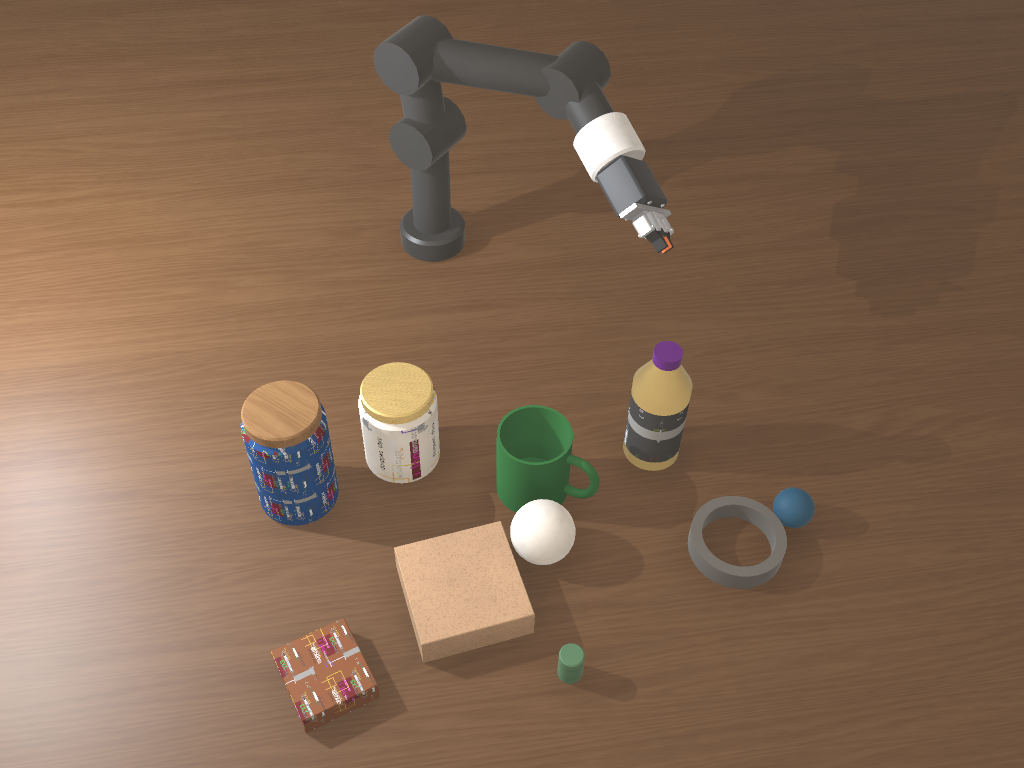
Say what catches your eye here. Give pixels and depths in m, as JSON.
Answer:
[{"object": "ball", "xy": [794, 507], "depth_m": 1.141}, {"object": "mug", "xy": [537, 444], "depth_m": 1.203}]

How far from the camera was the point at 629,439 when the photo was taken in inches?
47.39

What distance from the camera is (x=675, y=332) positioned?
4.454ft

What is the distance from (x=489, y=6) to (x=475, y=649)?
3.895 feet

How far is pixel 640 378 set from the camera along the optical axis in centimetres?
114.3

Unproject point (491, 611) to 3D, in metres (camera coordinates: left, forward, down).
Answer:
(0.020, 1.057, 0.219)

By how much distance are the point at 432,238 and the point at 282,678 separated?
0.612m

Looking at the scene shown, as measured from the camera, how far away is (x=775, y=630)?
3.577 feet

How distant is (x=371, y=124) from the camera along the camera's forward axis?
1628 millimetres

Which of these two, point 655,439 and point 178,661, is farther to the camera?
point 655,439

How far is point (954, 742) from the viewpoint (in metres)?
1.018

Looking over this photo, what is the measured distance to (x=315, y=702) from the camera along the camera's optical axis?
1.005 meters

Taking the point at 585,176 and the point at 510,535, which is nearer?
the point at 510,535

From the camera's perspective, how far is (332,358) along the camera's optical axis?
1320 mm

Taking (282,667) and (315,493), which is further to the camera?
(315,493)

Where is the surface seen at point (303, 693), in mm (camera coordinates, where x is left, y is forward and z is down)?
(192, 1010, 285)

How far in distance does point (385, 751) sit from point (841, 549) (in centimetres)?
51.2

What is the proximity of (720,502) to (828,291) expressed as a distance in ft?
1.296
